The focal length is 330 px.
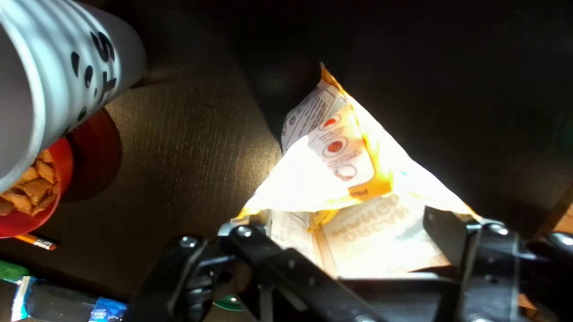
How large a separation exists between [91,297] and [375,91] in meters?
0.358

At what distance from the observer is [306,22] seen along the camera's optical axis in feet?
0.893

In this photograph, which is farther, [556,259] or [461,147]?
[461,147]

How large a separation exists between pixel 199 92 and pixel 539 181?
35.6cm

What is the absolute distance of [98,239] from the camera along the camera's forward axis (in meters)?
0.332

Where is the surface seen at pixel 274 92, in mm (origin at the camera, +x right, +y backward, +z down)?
(-12, -291, -62)

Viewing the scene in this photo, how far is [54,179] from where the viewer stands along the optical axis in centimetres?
28.7

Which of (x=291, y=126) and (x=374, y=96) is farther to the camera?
(x=374, y=96)

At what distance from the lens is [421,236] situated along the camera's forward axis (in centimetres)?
16.4

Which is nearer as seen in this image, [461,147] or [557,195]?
[461,147]

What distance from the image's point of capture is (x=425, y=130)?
31.5cm

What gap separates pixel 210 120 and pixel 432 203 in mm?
207

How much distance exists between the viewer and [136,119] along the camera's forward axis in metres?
0.291

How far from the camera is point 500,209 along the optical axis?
355mm

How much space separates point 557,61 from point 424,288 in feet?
1.054

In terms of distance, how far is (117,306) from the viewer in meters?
0.354

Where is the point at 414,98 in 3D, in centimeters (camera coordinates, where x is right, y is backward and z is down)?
(11.6, -30.3, -6.0)

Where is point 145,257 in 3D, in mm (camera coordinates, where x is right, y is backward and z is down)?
(-149, -344, 100)

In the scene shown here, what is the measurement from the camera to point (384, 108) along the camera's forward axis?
0.304 m

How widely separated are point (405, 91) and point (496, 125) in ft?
0.332

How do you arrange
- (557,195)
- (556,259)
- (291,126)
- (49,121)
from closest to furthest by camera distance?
(556,259), (49,121), (291,126), (557,195)

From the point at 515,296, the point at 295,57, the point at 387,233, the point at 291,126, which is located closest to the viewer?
the point at 515,296

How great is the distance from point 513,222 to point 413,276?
0.341 metres
